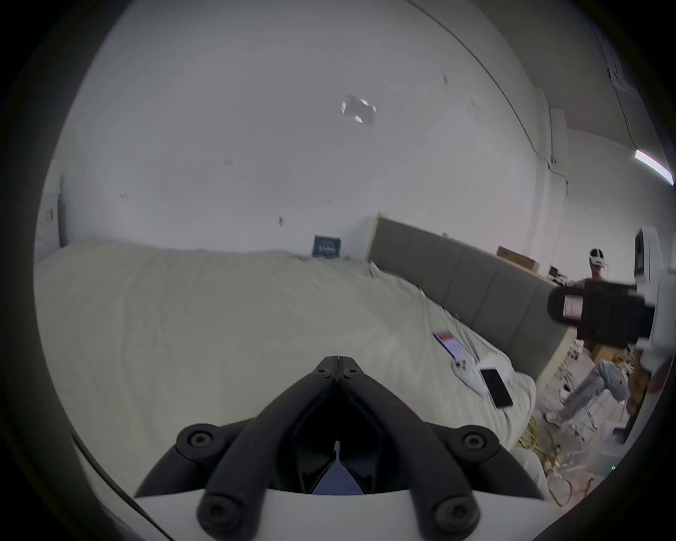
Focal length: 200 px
* **the spot at pixel (425, 201) distance from lens:** 1438 mm.
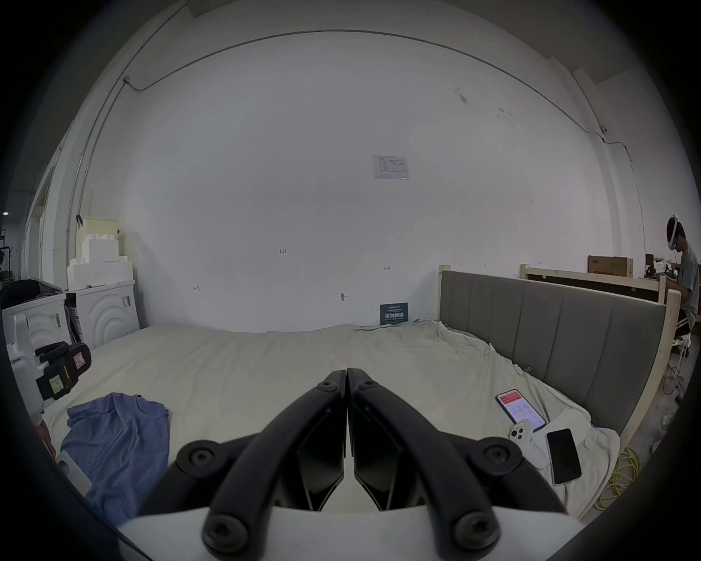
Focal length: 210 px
* **the spot at pixel (525, 210) distance from lens:** 1247 mm.
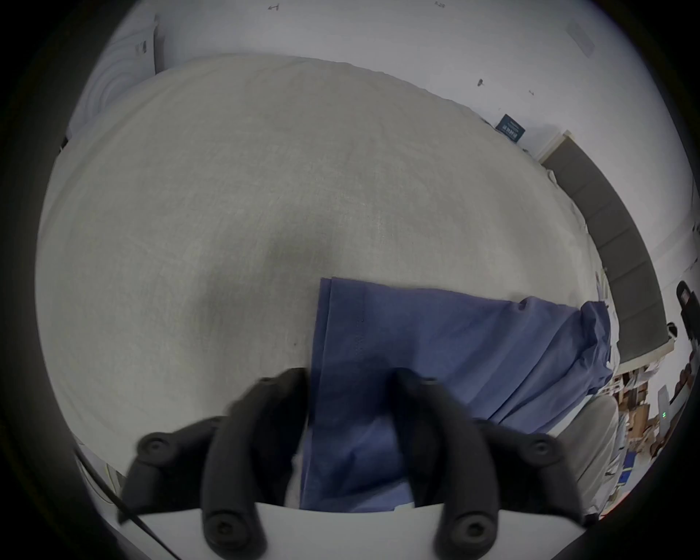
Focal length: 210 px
* **the spot at pixel (259, 185) distance from lens:** 148 mm.
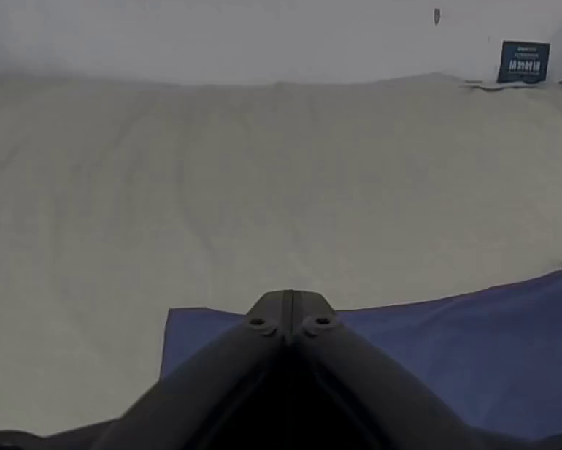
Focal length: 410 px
* **the spot at pixel (163, 125) distance from lens:** 778 mm.
